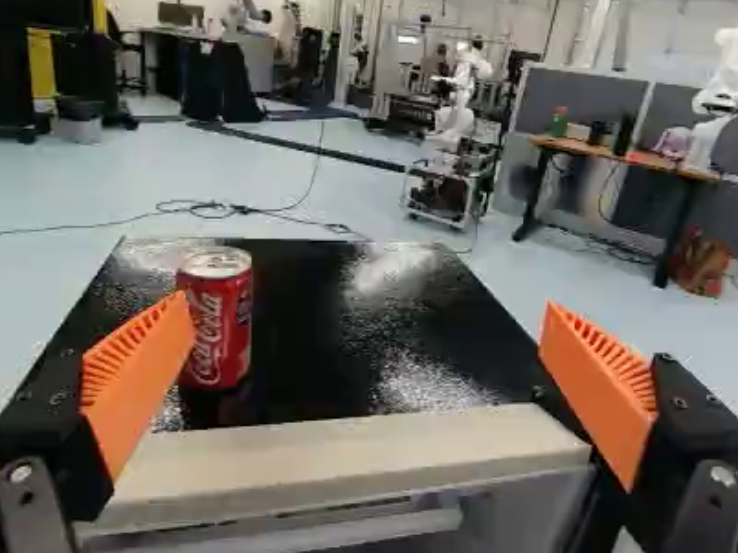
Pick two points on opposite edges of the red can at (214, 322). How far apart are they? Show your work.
Actual span ≈ 12.1 cm
Opposite edges: (214, 248), (214, 390)
Apparent span = 390 - 248 = 142 px
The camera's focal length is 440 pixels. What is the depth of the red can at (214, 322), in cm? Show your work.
Distance from the camera = focal length * actual span / apparent span = 440 * 12.1 / 142 = 37.5 cm
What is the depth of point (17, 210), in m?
2.44
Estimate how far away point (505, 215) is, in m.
3.63
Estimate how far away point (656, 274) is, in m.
2.77
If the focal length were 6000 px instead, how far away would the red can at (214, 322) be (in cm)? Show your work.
Distance from the camera = focal length * actual span / apparent span = 6000 * 12.1 / 142 = 511.3 cm
